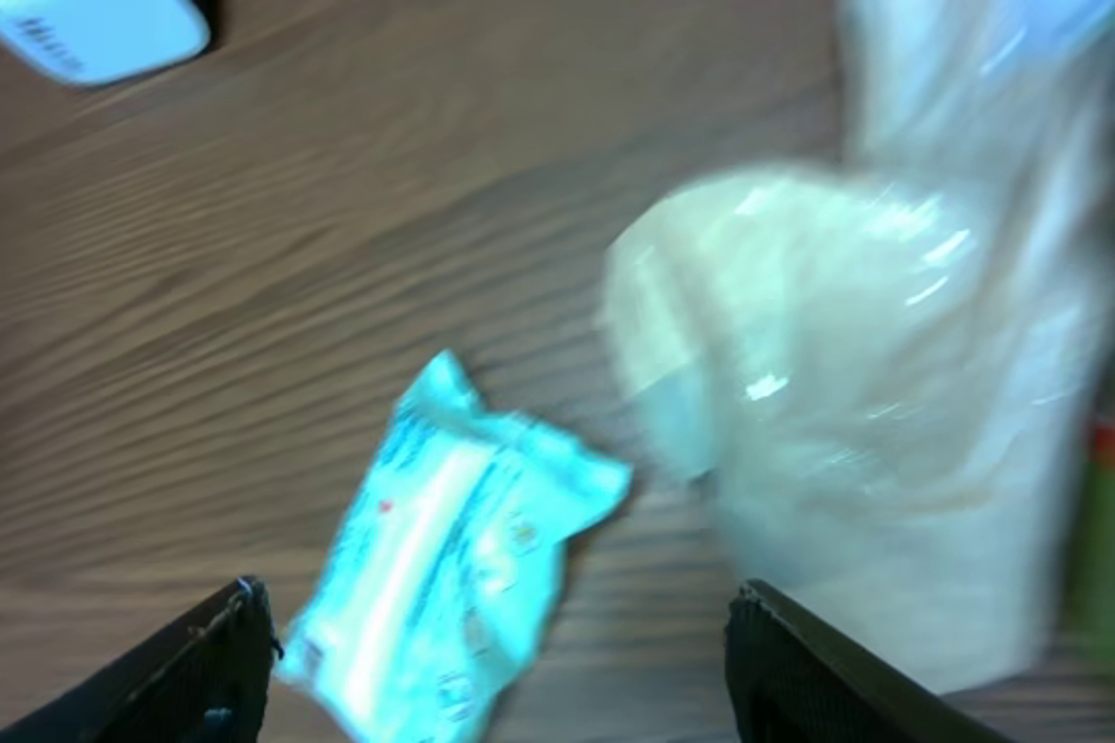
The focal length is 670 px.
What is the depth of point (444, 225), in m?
0.25
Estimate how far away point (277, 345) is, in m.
0.27
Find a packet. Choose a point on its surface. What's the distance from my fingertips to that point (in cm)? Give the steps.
Where the fingertips would meet: pixel (494, 614), depth ~ 9.5 cm
Packet: pixel (416, 630), depth ~ 19.7 cm
Forward = object depth - fingertip depth = 19.7 - 9.5 = 10.2 cm
Right of the fingertips ~ -2.3 cm
Down from the fingertips ~ 4.2 cm
Total distance = sqrt(forward**2 + right**2 + down**2) = sqrt(10.2**2 + (-2.3)**2 + 4.2**2) = 11.3 cm
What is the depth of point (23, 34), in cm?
28.0
